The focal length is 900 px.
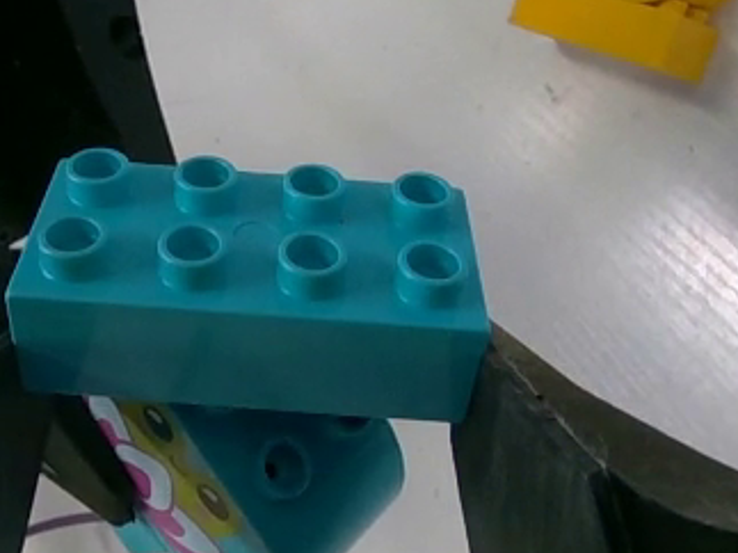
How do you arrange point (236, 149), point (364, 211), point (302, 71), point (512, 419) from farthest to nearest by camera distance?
point (236, 149) > point (302, 71) > point (364, 211) > point (512, 419)

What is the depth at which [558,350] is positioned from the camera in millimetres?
362

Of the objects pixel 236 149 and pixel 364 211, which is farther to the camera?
pixel 236 149

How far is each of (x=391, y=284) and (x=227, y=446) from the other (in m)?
0.036

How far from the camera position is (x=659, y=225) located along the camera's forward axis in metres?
0.332

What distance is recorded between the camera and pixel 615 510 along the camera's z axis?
7.5 cm

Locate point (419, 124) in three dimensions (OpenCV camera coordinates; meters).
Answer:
(0.022, -0.069, 0.407)

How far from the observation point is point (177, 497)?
148 millimetres

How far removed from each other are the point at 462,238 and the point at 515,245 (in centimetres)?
24.5

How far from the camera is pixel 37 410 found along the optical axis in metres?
0.131

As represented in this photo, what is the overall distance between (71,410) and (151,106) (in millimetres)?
62

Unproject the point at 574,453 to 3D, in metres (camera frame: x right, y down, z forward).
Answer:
(0.019, 0.017, 0.088)

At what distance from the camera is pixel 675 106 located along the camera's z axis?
32.6 cm

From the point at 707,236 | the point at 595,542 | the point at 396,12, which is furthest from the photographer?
the point at 396,12

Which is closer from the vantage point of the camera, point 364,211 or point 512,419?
point 512,419

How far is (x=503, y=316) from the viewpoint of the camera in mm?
379

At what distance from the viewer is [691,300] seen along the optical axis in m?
0.325

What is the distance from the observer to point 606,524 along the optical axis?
7.6 centimetres

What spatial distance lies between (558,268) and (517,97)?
7.2 cm

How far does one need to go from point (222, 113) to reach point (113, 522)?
1.215 feet

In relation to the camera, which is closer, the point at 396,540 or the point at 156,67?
the point at 396,540

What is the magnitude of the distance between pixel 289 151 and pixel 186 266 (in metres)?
0.358

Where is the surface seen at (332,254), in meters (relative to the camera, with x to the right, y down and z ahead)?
(-0.005, -0.003, 0.125)
